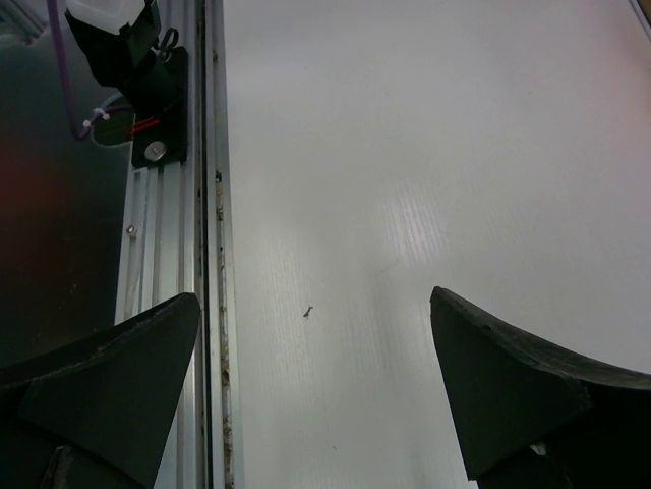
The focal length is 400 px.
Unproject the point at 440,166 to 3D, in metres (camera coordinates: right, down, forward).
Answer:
(0.114, -0.081, 0.405)

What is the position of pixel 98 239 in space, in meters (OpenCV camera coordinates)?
(-0.265, -0.009, 0.462)

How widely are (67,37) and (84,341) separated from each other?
0.76 meters

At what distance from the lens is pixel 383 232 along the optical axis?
389mm

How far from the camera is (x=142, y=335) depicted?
0.10m

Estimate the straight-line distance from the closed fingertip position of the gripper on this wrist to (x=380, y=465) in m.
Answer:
0.22

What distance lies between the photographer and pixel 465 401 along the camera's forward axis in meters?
0.11

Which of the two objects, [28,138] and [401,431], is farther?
[28,138]

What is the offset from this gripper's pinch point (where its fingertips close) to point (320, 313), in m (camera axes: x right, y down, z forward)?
(-0.001, 0.041, 0.220)

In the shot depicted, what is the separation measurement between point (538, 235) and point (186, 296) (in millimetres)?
321

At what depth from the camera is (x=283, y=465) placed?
0.32 m

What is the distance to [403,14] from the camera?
510 mm

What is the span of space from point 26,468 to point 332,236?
340mm

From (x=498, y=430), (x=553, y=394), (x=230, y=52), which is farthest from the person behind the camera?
(x=230, y=52)

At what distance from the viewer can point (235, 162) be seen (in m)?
0.47

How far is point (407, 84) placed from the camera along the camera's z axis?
1.509ft

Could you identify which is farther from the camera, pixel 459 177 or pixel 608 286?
pixel 459 177

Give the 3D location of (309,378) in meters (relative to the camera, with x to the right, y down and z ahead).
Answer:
(-0.015, 0.113, 0.347)

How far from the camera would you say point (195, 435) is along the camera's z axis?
34.6 centimetres

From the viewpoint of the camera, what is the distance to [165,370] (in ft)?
0.39

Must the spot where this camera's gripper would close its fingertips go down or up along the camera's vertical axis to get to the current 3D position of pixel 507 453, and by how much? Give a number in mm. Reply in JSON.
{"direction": "down", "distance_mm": 25}

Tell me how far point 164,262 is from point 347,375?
0.757 ft

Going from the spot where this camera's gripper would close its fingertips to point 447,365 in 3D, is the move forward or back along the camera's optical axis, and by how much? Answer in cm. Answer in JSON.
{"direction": "back", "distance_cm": 2.1}

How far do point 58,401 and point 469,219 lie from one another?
0.36 metres

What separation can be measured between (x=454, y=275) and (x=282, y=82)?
1.068ft

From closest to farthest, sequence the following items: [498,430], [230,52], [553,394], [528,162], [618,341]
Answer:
[553,394] < [498,430] < [618,341] < [528,162] < [230,52]

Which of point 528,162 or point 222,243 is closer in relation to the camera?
point 528,162
